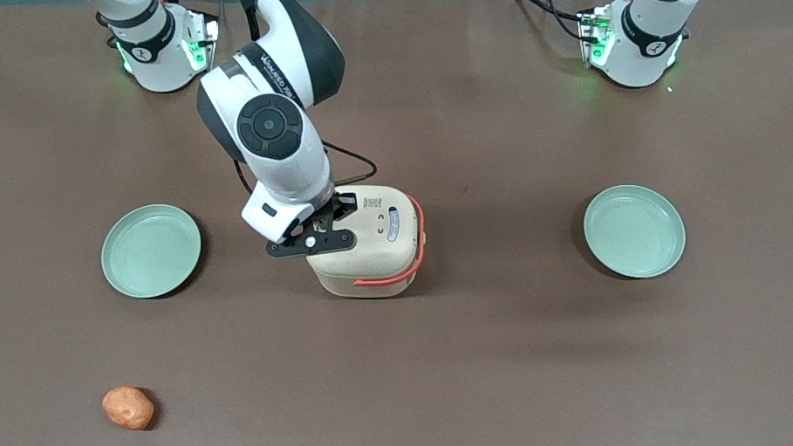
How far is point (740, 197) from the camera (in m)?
1.177
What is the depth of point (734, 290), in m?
1.110
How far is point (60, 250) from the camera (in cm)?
116.9
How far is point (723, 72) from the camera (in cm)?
129.2
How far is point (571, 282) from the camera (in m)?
1.120
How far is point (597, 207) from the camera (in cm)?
116.5
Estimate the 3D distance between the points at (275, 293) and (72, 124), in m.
0.617
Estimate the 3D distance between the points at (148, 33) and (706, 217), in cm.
118.1
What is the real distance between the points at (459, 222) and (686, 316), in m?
0.467
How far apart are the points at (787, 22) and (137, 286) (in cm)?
155.7
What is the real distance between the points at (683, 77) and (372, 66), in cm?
69.4
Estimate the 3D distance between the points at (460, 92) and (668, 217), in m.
0.512
